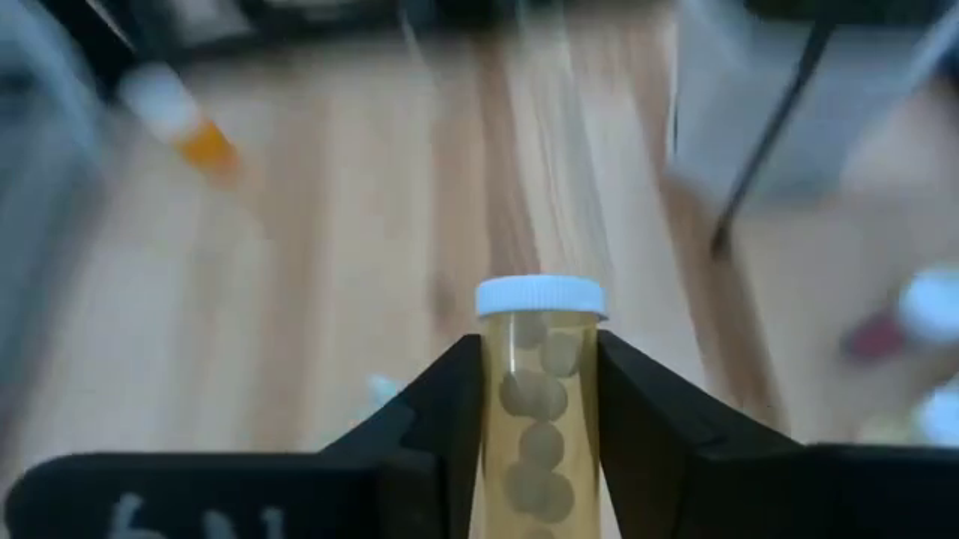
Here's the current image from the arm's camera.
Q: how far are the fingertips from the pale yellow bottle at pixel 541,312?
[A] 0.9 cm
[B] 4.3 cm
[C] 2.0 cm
C
